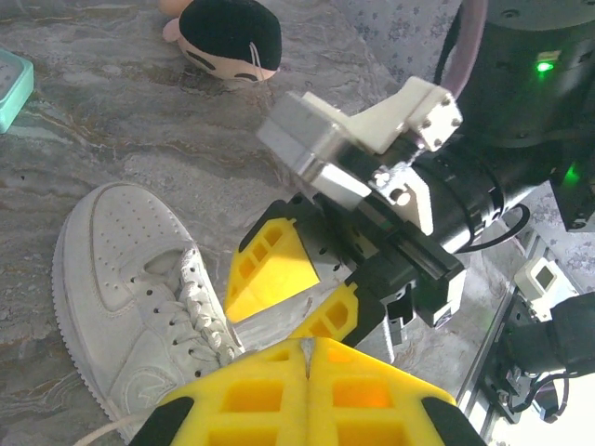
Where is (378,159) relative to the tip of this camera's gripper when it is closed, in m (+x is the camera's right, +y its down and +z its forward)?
(0.026, -0.058, 0.035)

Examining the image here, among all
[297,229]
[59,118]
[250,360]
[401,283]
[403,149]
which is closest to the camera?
[250,360]

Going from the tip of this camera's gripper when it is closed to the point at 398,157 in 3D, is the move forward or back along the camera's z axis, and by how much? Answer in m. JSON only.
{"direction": "forward", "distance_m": 0.036}

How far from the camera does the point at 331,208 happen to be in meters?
0.187

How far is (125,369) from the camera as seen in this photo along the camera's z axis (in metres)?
0.218

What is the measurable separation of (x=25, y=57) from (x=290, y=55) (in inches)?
13.21

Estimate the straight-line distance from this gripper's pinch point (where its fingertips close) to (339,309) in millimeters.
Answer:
73

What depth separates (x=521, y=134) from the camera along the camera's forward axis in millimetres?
167

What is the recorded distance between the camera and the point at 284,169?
437 millimetres

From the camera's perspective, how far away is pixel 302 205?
0.659ft

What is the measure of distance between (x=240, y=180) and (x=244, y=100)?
0.394 ft

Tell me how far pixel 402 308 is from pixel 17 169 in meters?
0.305

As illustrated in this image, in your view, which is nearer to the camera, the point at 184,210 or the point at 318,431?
the point at 318,431

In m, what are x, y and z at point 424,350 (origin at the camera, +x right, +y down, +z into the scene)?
(0.144, 0.150, 0.428)

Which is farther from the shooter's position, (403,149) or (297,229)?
(297,229)

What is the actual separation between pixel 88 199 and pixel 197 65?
0.217m

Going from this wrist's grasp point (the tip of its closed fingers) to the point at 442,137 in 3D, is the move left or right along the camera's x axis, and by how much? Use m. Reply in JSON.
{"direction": "right", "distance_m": 0.048}

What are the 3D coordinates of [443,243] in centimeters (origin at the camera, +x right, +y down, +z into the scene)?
(7.3, 1.0, 18.7)

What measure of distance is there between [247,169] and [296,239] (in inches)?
8.99

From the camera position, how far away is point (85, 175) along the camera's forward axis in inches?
12.21

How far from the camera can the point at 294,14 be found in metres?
0.602

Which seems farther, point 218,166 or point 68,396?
point 218,166

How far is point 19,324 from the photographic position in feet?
0.801

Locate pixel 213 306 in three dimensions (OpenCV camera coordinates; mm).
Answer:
(-59, 55, 245)

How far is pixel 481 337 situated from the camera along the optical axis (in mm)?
494

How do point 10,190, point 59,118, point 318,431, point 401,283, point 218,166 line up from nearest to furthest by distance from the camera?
point 318,431, point 401,283, point 10,190, point 59,118, point 218,166

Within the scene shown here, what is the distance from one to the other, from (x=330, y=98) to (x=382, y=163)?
1.489ft
